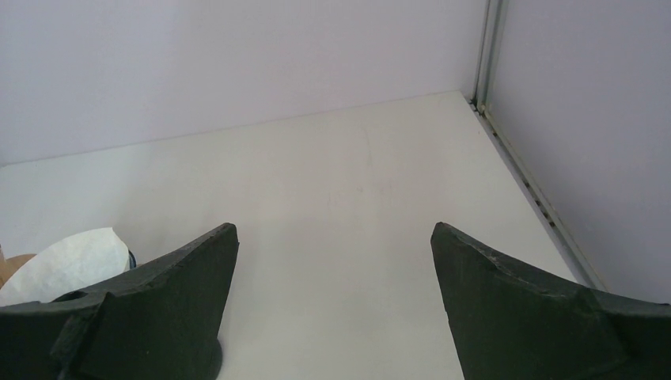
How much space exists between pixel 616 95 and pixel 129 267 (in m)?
0.54

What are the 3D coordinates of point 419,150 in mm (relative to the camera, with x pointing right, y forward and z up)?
(150, 628, 73)

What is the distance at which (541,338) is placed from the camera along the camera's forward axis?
2.75 inches

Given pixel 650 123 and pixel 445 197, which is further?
pixel 445 197

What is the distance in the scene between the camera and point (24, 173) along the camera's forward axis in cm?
77.5

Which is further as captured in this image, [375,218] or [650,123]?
[375,218]

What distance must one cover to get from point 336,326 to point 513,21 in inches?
22.95

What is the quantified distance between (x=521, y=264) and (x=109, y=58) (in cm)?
80.3

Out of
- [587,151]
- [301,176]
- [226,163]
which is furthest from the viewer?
[226,163]

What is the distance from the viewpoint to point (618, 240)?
0.42m

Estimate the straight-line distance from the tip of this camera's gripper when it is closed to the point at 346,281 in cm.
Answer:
33.5

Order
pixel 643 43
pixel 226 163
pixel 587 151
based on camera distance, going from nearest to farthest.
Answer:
pixel 643 43 → pixel 587 151 → pixel 226 163

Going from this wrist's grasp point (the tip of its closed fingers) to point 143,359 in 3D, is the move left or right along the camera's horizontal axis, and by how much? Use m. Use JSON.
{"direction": "left", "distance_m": 0.042}

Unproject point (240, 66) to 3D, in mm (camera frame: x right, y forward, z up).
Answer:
(-197, 688, 252)

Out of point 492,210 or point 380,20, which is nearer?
point 492,210

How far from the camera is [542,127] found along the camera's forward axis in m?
0.55

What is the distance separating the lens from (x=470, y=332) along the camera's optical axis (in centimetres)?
10.6

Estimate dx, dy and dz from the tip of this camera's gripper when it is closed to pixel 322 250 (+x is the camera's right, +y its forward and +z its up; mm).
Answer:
(-22, 358, -73)

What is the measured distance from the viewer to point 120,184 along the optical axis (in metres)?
0.70

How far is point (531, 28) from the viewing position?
538 millimetres

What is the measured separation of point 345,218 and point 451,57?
42.3 centimetres

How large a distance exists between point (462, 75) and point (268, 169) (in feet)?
1.51

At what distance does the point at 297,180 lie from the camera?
62.2cm

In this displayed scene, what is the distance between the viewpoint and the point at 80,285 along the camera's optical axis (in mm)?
303

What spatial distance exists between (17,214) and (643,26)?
1.04 m

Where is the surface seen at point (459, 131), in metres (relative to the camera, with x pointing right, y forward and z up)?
(0.231, 0.650, 0.113)

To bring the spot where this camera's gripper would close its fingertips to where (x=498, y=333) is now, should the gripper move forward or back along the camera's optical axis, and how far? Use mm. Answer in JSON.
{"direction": "back", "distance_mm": 61}
